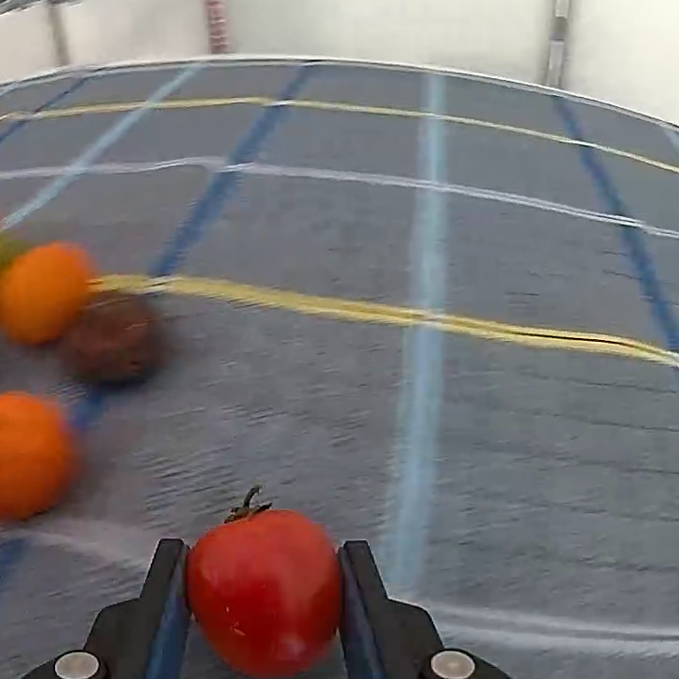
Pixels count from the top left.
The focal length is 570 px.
[request] Should I advise someone starting from the tangerine at (9, 461) to search to the left in the image for the red tomato at (263, 575)?
[reply] no
[request] False or true: from the camera, it is false that the tangerine at (9, 461) is right of the red tomato at (263, 575)?
[reply] true
